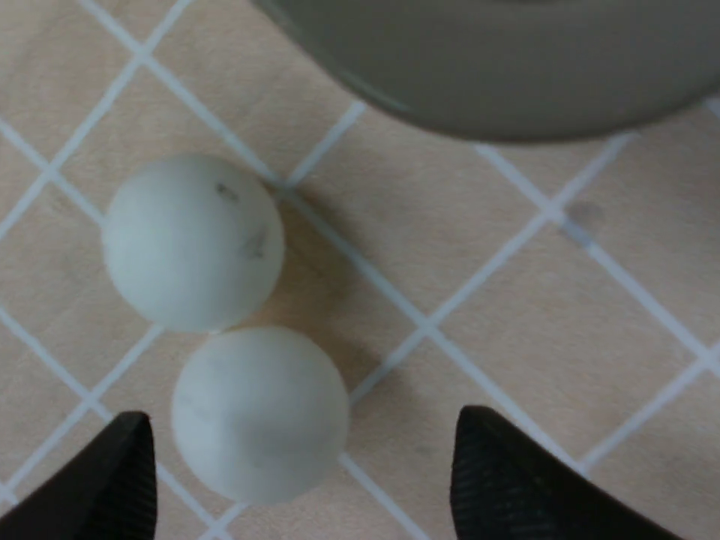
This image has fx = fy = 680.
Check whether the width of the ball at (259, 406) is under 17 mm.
no

